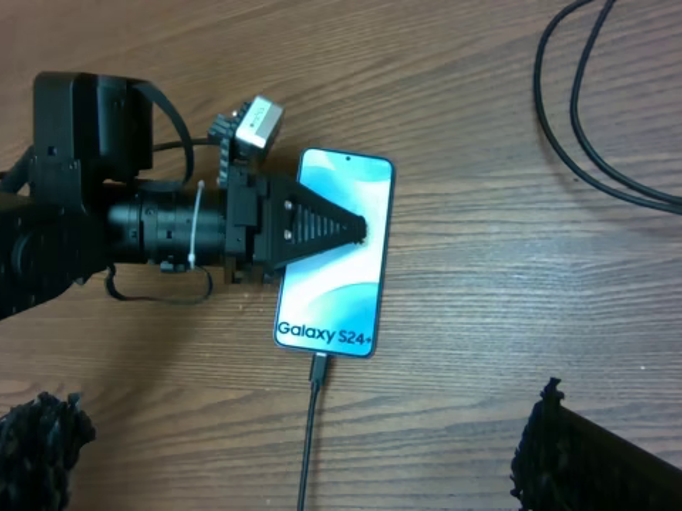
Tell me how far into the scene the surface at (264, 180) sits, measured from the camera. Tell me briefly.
The surface at (264, 180) lies at roughly 30.5 cm from the camera.
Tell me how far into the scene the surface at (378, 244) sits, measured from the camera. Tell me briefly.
The surface at (378, 244) lies at roughly 36.0 cm from the camera.
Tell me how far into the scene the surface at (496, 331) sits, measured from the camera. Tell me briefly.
The surface at (496, 331) lies at roughly 33.1 cm from the camera.
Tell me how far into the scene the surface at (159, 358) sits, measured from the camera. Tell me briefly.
The surface at (159, 358) lies at roughly 40.7 cm from the camera.
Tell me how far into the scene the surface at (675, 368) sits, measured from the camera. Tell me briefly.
The surface at (675, 368) lies at roughly 29.7 cm from the camera.
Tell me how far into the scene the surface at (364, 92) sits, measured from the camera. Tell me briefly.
The surface at (364, 92) lies at roughly 40.3 cm from the camera.
